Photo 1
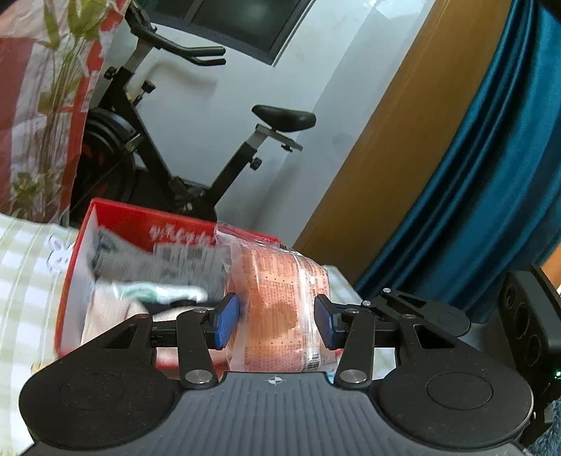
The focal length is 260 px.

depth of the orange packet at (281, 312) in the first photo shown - 145 millimetres
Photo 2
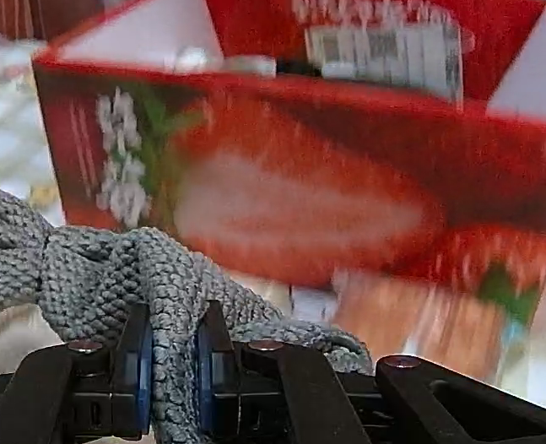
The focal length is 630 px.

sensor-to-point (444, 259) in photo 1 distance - 716 millimetres
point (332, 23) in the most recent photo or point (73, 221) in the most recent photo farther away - point (332, 23) in the most recent photo
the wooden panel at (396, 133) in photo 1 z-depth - 688 millimetres
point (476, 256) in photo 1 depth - 614 millimetres
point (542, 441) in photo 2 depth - 69 millimetres
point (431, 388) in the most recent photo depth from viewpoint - 88 millimetres
